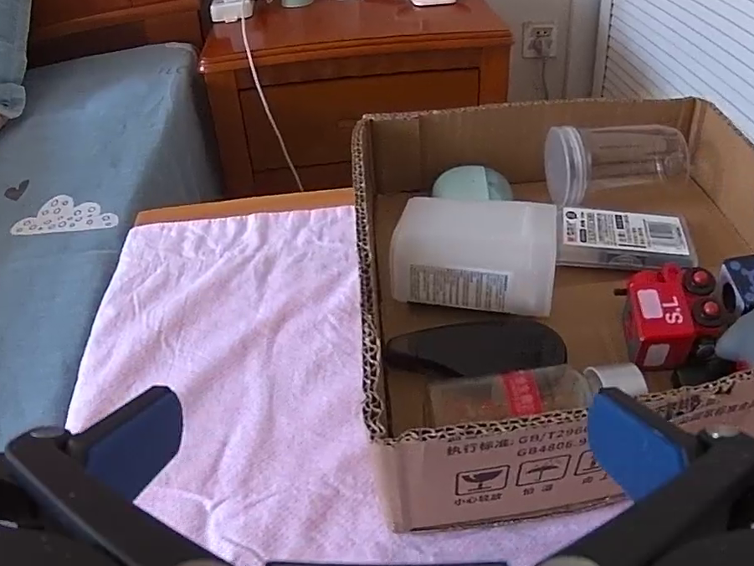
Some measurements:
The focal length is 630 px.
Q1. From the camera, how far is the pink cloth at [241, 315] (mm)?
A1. It's roughly 362 mm from the lens.

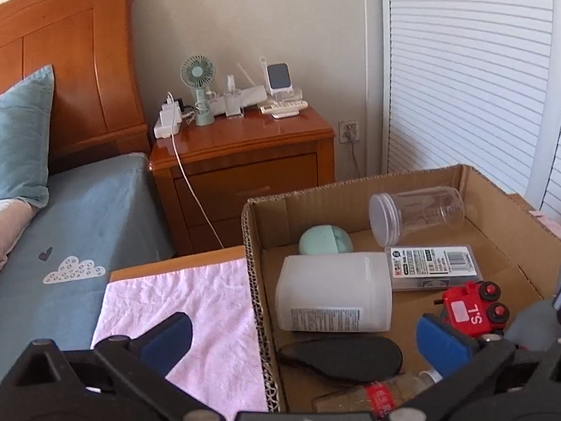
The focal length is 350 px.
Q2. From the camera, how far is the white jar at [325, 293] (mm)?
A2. It's roughly 243 mm from the lens.

